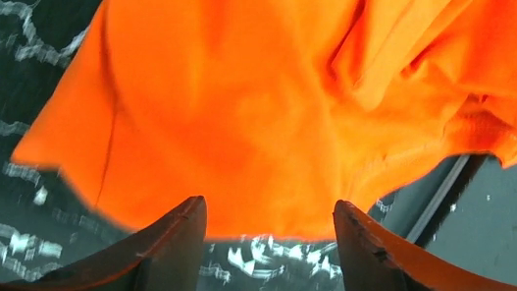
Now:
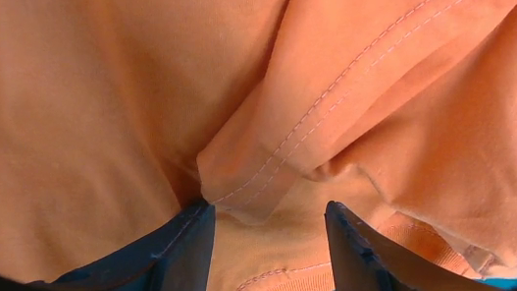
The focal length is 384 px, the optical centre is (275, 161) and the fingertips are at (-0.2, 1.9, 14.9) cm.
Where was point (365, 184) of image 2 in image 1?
[437, 73]
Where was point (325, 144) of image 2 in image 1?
[404, 53]
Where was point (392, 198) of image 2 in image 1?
[457, 79]
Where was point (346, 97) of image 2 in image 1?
[415, 17]
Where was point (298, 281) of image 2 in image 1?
[394, 168]
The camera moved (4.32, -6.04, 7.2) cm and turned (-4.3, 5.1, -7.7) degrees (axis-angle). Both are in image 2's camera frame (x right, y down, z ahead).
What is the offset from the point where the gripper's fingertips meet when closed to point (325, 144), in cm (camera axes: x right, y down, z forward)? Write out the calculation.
In image 1: (404, 53)
Lens distortion: small
Corrected for the turn = (404, 53) rotated by (4.3, -5.1, 7.7) degrees = (384, 41)
Shift in y = 41 - 144 = -103 px
Pixels from centre = 41 - 161 = -120 px
Depth = (focal length · move down - pixels from centre · move ahead) / shift = (384 · (-6.04) - (-120) · 7.2) / (-103) = (-2319.36 - (-864)) / (-103) = -1455.36 / (-103) = 14.1 cm
Right of the camera = (x - centre x) · depth / focal length = (325 - 275) · 14.1 / 384 = 1.8 cm
Down from the camera = (y - centre y) · depth / focal length = (144 - 161) · 14.1 / 384 = -0.6 cm
Offset = (right, down, depth) - fingertips = (1.8, -0.6, 14.1) - (-0.2, 1.9, 14.9) = (2.0, -2.5, -0.8) cm
Would closing now pinch that exact spot? no
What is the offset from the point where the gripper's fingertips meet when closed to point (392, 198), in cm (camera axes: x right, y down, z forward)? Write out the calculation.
In image 1: (457, 79)
Lens distortion: small
Corrected for the turn = (457, 79) rotated by (4.3, -5.1, 7.7) degrees = (430, 75)
Shift in y = 75 - 198 = -123 px
Pixels from centre = 75 - 161 = -86 px
Depth = (focal length · move down - pixels from centre · move ahead) / shift = (384 · (-6.04) - (-86) · 7.2) / (-123) = (-2319.36 - (-619.2)) / (-123) = -1700.16 / (-123) = 13.8 cm
Right of the camera = (x - centre x) · depth / focal length = (392 - 275) · 13.8 / 384 = 4.2 cm
Down from the camera = (y - centre y) · depth / focal length = (198 - 161) · 13.8 / 384 = 1.3 cm
Offset = (right, down, depth) - fingertips = (4.2, 1.3, 13.8) - (-0.2, 1.9, 14.9) = (4.4, -0.6, -1.1) cm
Would closing now pinch that exact spot? maybe
